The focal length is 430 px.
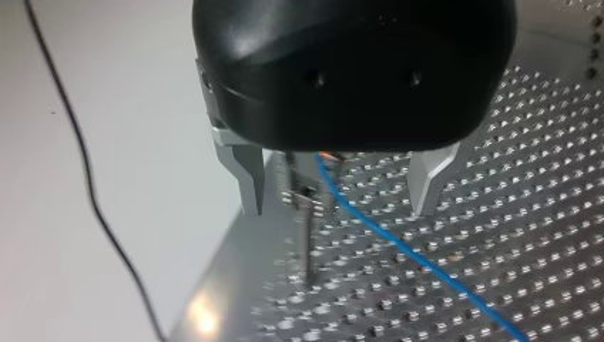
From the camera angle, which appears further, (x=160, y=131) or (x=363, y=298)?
(x=160, y=131)

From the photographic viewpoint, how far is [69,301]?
1.161ft

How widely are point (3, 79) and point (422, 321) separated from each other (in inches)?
21.78

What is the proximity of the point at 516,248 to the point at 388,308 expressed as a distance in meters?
0.115

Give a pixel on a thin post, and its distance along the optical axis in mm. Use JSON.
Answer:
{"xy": [306, 241], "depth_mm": 274}

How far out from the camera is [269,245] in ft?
1.115

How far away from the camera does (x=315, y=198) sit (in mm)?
225

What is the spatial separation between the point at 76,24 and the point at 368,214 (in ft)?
1.305

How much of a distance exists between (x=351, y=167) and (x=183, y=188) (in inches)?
5.86

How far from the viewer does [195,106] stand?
1.405 feet

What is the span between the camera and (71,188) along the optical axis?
0.408m

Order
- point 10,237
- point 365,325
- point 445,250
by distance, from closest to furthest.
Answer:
point 365,325 → point 445,250 → point 10,237

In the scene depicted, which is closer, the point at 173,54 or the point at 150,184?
the point at 150,184

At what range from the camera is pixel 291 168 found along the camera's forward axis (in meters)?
0.212

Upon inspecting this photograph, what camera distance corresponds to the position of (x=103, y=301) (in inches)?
13.78

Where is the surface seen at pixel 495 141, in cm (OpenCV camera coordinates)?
(17.1, -3.9, 39.5)

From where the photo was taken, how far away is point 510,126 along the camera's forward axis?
1.330ft

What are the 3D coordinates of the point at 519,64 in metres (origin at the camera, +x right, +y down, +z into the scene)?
(0.219, -0.124, 0.449)
